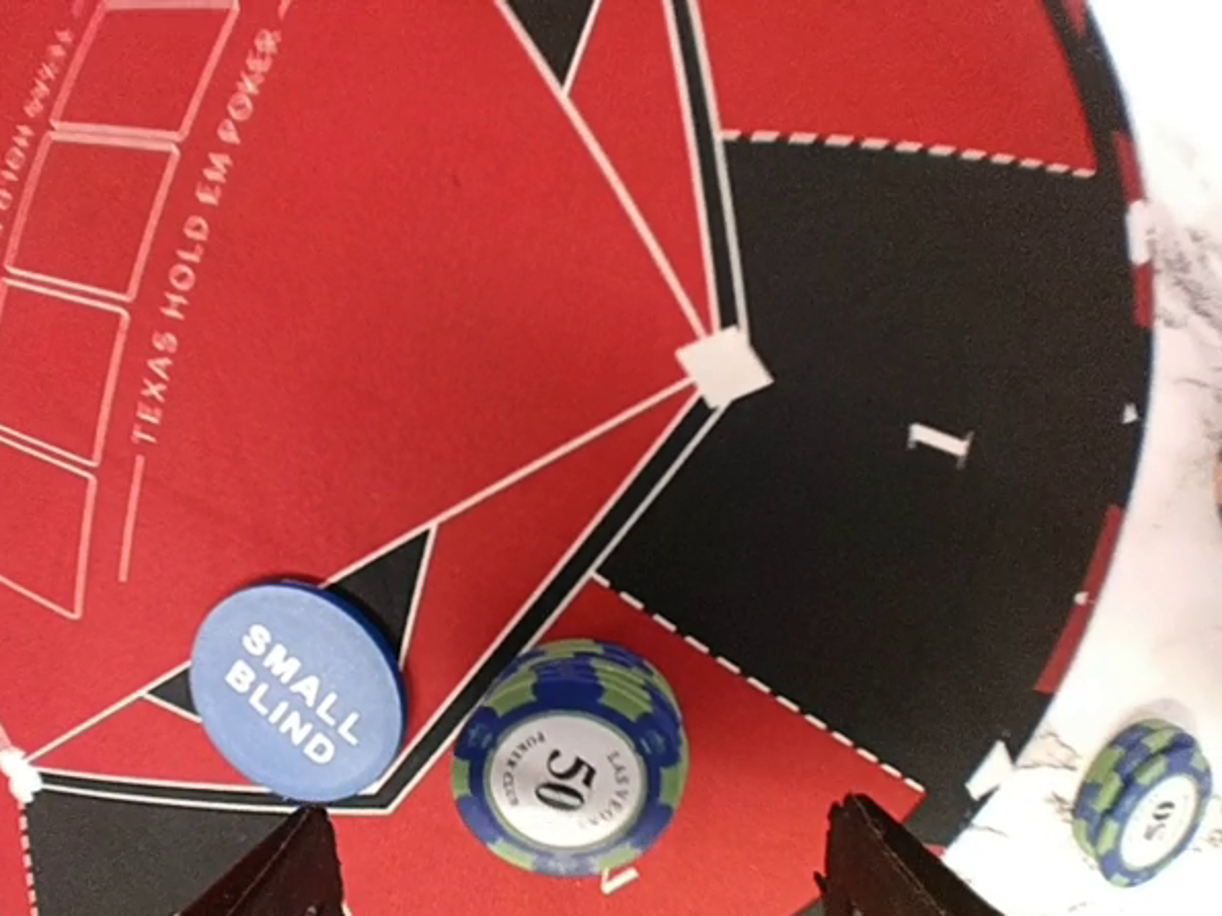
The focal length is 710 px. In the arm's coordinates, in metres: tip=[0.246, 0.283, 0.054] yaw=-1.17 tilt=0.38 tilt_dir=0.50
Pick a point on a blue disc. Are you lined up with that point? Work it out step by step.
Blue disc: at (298, 697)
Where the gripper would land: (587, 785)
Offset right in the picture ≈ -0.059 m
Offset up in the picture ≈ 0.008 m
Picture right, in the arm's axes = (cos(yaw), sin(yaw)) = (cos(-1.17), sin(-1.17)) = (0.390, -0.921)
Picture up, in the arm's axes = (-sin(yaw), cos(yaw)) = (0.921, 0.390)
Move = offset right * picture right + offset up * picture up = -0.059 * (0.390, -0.921) + 0.008 * (0.921, 0.390) = (-0.016, 0.057) m
Target = tip + move = (0.246, 0.283) + (-0.016, 0.057) = (0.230, 0.340) m
Distance to move = sqrt((-0.016)^2 + 0.057^2) = 0.059 m
Lined up (within 0.02 m)? 0.059 >= 0.02, so no
